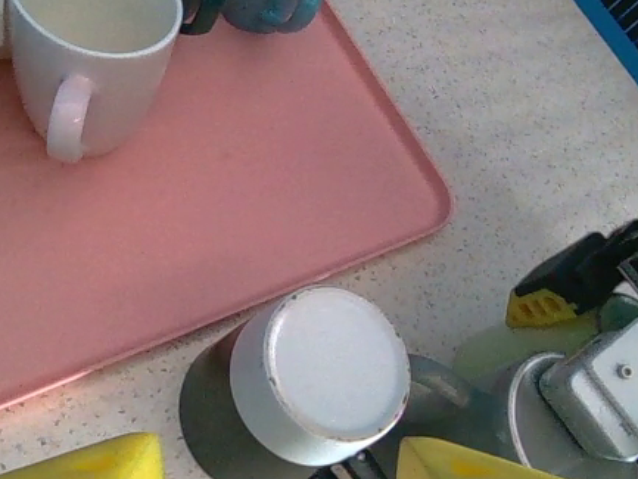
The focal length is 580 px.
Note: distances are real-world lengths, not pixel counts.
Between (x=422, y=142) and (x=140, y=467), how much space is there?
40.8 cm

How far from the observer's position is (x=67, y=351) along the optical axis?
0.924 feet

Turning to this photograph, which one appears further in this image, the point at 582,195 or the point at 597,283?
the point at 582,195

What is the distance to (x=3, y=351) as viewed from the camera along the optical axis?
0.880ft

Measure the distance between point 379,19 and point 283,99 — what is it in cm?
16.2

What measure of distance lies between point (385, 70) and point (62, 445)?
386 mm

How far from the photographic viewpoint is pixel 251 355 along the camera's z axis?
232mm

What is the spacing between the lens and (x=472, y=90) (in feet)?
1.778

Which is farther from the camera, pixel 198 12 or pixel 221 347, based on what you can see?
pixel 198 12

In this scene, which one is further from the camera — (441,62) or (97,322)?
(441,62)

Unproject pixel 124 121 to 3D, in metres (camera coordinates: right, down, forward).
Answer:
(-0.107, -0.065, 0.309)

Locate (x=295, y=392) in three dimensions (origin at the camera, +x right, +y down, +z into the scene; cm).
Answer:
(-0.9, 6.0, 22.2)

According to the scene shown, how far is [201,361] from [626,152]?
51.0 centimetres

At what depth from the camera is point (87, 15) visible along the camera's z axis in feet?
0.935

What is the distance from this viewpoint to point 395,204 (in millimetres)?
430

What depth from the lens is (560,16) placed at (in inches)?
26.83

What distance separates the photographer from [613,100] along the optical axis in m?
0.643

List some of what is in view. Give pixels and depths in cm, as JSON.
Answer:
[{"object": "mug", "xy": [316, 382], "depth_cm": 22.7}]
